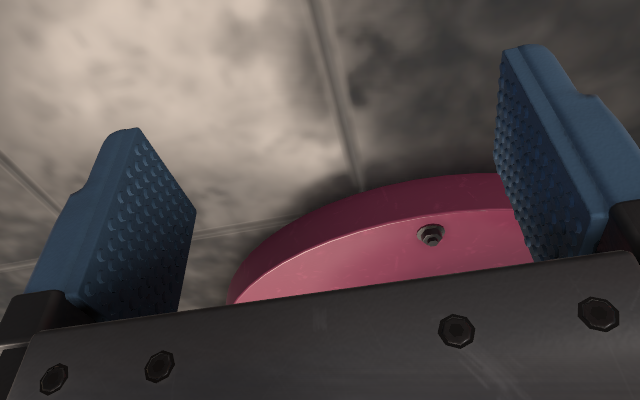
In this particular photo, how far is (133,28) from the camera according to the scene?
310 mm

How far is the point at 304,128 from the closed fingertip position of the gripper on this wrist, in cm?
25.4

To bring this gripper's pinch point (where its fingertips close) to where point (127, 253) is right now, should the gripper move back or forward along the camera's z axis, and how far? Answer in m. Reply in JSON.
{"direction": "back", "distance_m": 0.023}

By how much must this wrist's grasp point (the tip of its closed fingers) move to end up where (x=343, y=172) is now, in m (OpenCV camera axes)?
(0.020, -0.009, 0.291)

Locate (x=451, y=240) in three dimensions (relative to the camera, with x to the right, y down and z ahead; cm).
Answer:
(12.4, 3.8, 42.9)

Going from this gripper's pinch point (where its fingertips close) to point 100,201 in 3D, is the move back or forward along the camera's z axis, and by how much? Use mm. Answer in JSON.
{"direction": "back", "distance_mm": 24}

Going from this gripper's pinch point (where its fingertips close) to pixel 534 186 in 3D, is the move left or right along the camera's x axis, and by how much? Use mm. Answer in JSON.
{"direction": "right", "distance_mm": 46}

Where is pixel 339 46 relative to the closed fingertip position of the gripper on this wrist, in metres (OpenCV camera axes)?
(0.013, -0.093, 0.194)

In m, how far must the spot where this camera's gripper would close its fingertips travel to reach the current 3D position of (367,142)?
0.269

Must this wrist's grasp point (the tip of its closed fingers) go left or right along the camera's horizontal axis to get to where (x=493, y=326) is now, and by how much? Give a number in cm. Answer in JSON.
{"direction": "right", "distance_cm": 2.2}

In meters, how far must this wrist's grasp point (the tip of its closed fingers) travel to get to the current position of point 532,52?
0.057

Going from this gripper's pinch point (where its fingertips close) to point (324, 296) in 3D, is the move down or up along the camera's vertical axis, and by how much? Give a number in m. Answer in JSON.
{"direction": "down", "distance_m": 0.031}

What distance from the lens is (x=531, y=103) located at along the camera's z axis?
95 millimetres

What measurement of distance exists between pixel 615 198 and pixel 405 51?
10.85 inches

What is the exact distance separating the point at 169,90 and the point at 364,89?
15.0 centimetres

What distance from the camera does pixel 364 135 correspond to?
38.8 cm

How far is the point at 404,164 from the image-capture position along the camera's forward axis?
41.6cm

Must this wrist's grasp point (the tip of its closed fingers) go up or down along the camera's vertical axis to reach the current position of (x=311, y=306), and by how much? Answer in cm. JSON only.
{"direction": "down", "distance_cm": 3.2}

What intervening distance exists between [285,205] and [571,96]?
37.3 centimetres

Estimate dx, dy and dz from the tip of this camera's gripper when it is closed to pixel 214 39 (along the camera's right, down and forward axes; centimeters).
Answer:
(-7.5, -9.6, 18.7)
